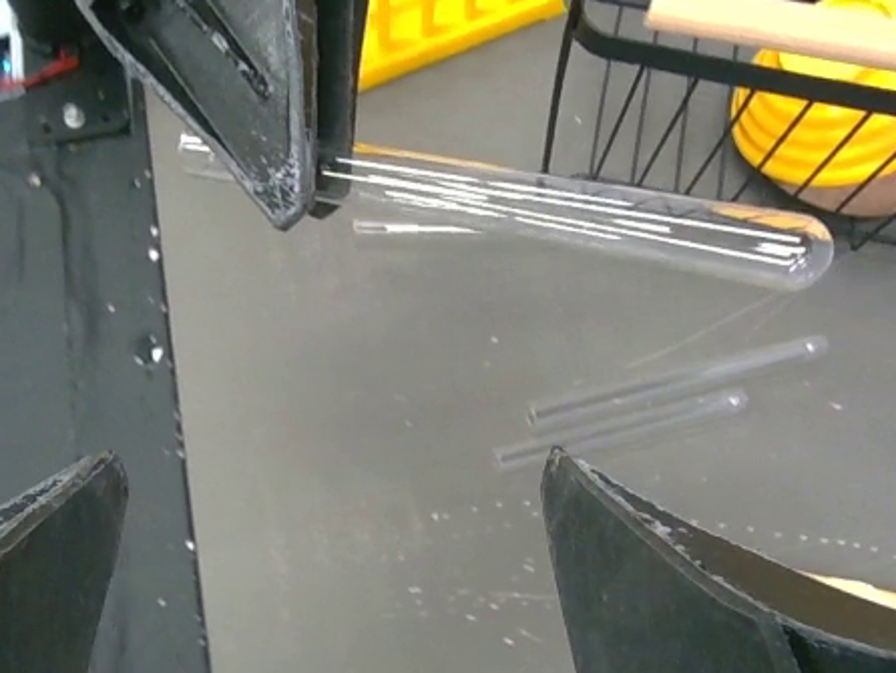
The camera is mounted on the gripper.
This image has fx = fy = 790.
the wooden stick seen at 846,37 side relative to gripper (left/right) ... Right
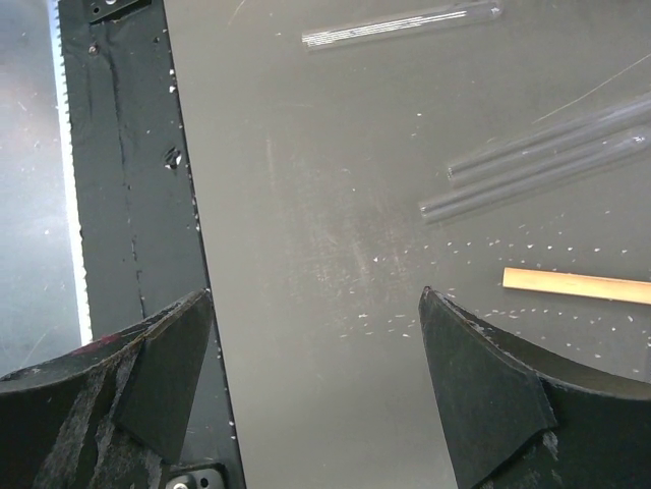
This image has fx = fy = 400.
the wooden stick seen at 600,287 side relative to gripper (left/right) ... Right
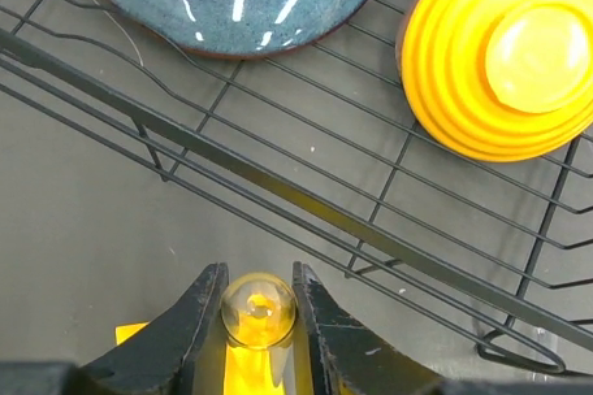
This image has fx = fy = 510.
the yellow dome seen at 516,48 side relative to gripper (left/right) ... Right
